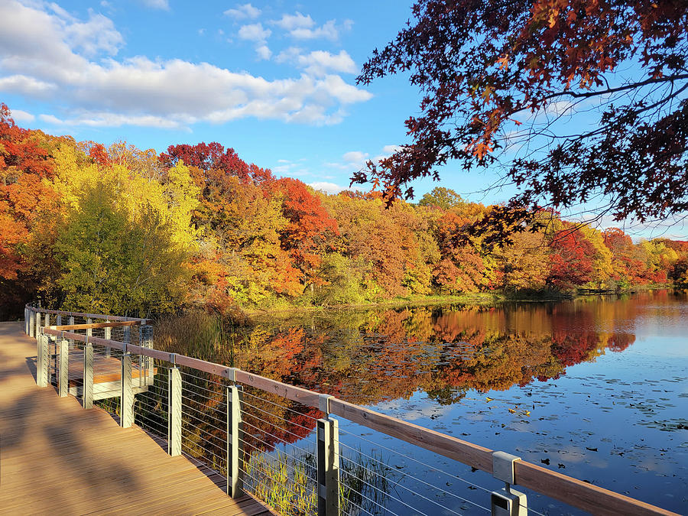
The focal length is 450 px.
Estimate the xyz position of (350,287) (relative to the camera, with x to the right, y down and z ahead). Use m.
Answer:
(0.51, 2.28, 35.53)

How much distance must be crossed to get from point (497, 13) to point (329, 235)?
102ft

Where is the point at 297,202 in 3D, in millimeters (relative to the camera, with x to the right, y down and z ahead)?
(-3269, -3945, 31938)

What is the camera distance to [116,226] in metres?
15.9

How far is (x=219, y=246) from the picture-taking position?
28.1 m

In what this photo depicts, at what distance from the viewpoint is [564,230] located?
4270 mm

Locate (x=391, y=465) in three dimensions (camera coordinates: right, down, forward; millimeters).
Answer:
(750, 3315, 7203)

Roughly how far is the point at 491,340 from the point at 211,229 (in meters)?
18.7

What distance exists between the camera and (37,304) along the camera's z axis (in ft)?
67.1

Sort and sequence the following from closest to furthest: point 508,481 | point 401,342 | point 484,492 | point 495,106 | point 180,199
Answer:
1. point 508,481
2. point 495,106
3. point 484,492
4. point 401,342
5. point 180,199

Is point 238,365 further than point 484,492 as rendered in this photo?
Yes

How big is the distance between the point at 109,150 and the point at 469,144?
27.7 metres

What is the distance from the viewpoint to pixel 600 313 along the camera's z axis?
30.7m

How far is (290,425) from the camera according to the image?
8953 mm

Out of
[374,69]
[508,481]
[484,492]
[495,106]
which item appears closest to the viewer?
[508,481]

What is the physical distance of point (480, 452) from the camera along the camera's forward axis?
1.92 metres

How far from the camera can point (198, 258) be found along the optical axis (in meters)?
24.6

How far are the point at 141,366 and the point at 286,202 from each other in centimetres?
2480

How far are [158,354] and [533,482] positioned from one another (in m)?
4.37

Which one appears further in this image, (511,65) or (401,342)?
(401,342)

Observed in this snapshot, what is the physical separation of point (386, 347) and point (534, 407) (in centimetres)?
790

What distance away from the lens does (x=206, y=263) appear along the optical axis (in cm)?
2398
